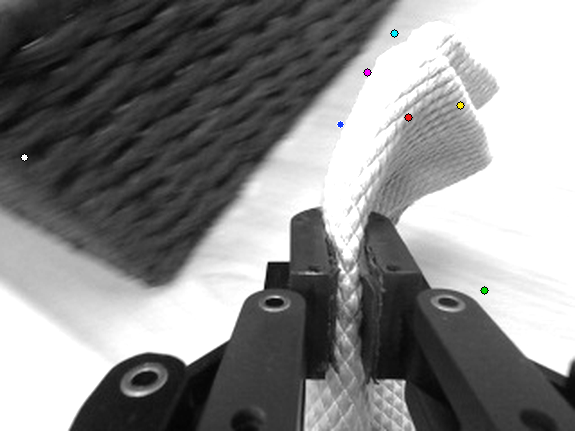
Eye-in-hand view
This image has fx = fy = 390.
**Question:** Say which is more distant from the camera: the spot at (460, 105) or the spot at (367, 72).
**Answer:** The spot at (367, 72)

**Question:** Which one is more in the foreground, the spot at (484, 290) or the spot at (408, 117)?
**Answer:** The spot at (408, 117)

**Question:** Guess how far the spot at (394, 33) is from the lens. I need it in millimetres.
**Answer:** ~258 millimetres

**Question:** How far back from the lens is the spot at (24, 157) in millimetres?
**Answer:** ~130 millimetres

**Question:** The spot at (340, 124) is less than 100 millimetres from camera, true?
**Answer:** No

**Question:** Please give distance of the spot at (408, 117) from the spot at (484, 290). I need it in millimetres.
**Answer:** ~101 millimetres

